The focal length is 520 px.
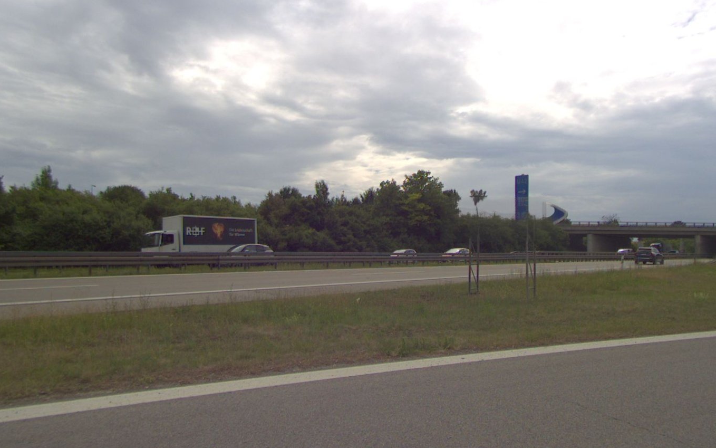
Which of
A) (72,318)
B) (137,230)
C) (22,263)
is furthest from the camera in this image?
(137,230)

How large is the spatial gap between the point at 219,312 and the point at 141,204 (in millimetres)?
43733

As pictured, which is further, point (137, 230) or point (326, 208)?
point (326, 208)

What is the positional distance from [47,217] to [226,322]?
33.3 metres

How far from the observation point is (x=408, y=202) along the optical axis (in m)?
73.9

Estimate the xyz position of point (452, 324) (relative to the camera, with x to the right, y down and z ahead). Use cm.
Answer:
(163, 169, 906)

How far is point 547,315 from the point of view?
407 inches

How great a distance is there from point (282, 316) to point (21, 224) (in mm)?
34494

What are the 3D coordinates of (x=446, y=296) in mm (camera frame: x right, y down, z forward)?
(2411, 1900, 14173)

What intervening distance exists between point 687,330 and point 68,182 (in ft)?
178

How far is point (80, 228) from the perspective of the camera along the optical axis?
123 ft

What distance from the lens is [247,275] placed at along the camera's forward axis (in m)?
19.5

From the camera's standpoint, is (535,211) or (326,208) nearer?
(535,211)

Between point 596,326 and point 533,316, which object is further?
point 533,316

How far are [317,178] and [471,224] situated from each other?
48.3 m

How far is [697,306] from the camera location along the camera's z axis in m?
12.2

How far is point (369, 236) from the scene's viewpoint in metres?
63.8

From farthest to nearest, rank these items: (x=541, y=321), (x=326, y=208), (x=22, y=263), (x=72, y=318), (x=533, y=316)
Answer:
1. (x=326, y=208)
2. (x=22, y=263)
3. (x=533, y=316)
4. (x=541, y=321)
5. (x=72, y=318)

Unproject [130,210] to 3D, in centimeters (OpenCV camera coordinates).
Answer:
(-1893, -106, 4255)

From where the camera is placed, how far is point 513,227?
15130 millimetres

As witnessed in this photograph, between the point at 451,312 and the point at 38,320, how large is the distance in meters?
7.36

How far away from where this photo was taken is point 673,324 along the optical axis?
29.3 ft

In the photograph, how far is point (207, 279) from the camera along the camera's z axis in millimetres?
17126
